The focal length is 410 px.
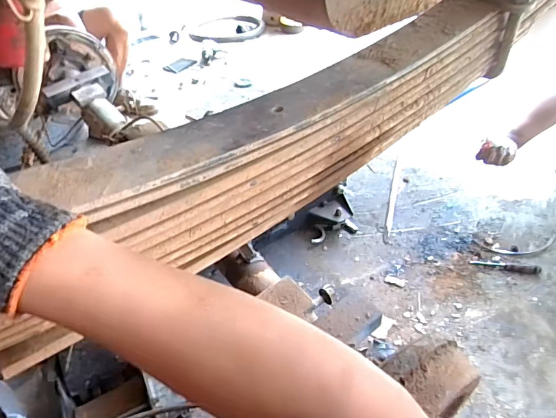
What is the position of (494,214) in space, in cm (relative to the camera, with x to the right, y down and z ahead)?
(79.9, 2.0, 150.9)

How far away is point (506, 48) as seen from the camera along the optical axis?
48.0 cm

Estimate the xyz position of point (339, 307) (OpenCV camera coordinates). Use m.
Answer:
(0.102, 0.164, 0.678)

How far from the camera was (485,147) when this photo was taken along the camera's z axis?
1.273 meters

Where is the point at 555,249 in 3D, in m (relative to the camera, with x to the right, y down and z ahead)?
(0.951, 0.138, 1.387)

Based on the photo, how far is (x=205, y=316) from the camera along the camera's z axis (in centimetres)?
20.5

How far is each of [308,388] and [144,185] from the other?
0.576 ft

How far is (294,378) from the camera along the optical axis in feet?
0.656

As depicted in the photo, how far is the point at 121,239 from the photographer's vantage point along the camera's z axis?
0.296 metres

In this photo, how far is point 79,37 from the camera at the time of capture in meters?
1.373

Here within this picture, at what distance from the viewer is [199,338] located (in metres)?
0.203

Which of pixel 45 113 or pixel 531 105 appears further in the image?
pixel 45 113

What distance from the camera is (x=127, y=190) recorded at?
0.284 m

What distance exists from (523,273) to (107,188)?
4.395ft

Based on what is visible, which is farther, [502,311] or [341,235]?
[341,235]

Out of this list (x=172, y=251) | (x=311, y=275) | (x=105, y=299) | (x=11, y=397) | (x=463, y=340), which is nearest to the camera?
(x=105, y=299)

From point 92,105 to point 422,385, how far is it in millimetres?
1146

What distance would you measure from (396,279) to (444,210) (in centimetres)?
42.8

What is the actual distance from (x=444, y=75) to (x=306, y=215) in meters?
0.958

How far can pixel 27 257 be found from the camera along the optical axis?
0.187m

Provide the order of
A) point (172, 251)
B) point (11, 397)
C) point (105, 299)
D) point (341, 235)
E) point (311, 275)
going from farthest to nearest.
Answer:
point (341, 235), point (311, 275), point (11, 397), point (172, 251), point (105, 299)

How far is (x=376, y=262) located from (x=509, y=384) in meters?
0.483

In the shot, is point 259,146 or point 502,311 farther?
point 502,311
